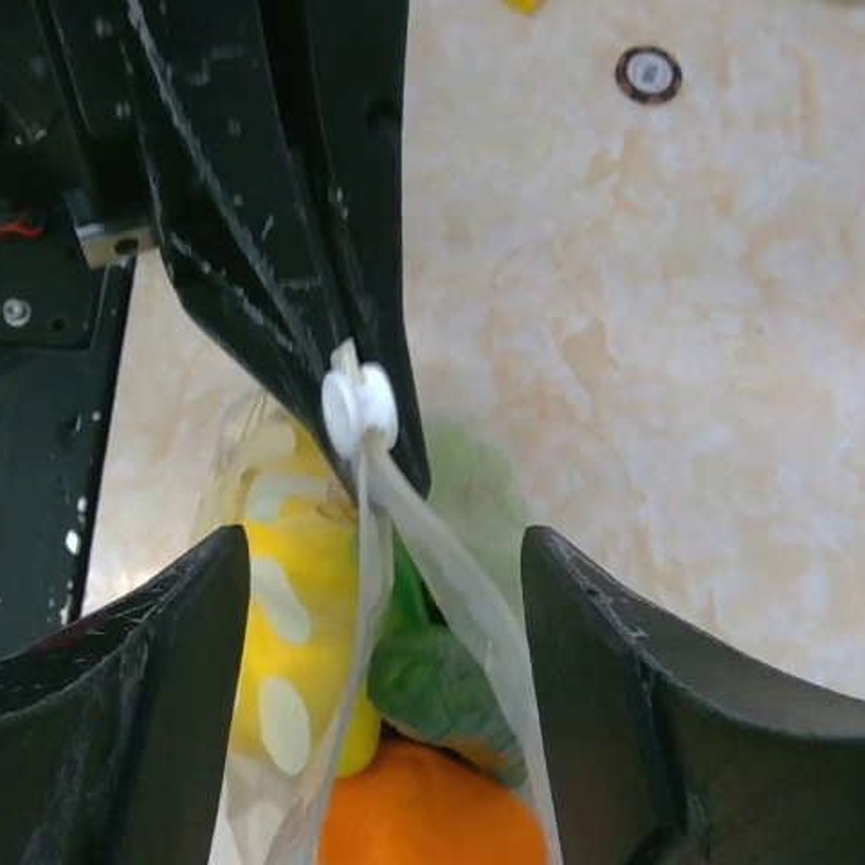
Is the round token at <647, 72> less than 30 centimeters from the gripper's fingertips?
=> Nope
